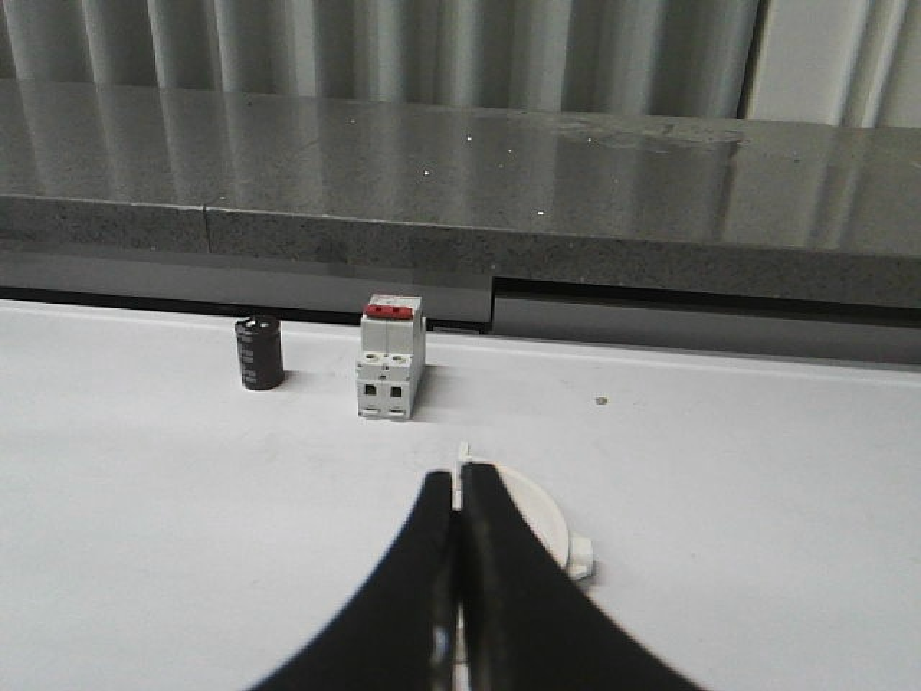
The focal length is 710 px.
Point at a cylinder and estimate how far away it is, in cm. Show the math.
Location: (256, 331)
Opposite edges: (256, 315), (262, 388)
Size in pixels = sqrt((262 - 256)^2 + (388 - 315)^2) = 73 px
True size ≈ 5.3 cm
Depth = focal length * true size / size in pixels = 710 * 5.3 / 73 = 51.5 cm
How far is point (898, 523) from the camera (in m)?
0.405
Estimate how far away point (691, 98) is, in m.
1.115
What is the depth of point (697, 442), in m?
0.471
